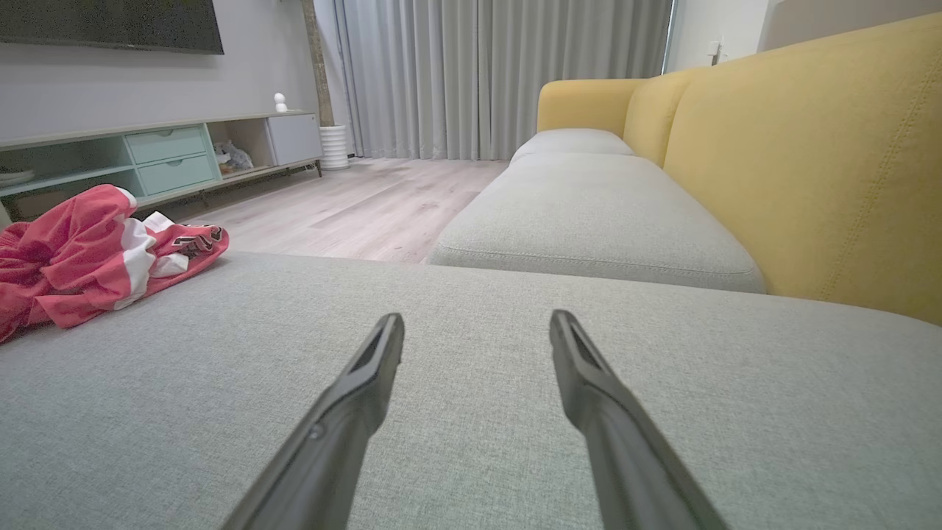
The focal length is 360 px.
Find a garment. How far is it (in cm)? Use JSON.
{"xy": [80, 251], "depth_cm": 35.1}
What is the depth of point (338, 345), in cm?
29.3
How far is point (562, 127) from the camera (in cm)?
262.7
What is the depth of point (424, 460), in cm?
20.3
